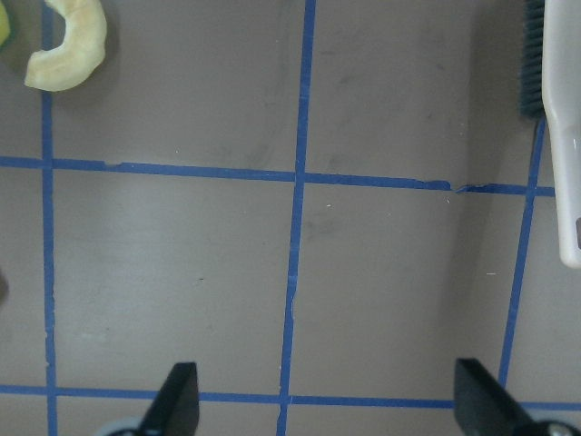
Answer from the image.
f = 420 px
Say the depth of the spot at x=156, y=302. Approximately 0.430 meters.
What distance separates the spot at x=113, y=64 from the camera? I'd say 0.394 meters.
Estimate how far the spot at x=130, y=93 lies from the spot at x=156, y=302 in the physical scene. Close to 0.207 meters.
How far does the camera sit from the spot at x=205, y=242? Close to 0.422 meters.
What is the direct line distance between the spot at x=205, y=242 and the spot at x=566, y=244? Close to 0.337 meters.
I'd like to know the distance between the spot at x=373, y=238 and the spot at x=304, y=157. ~0.108 meters
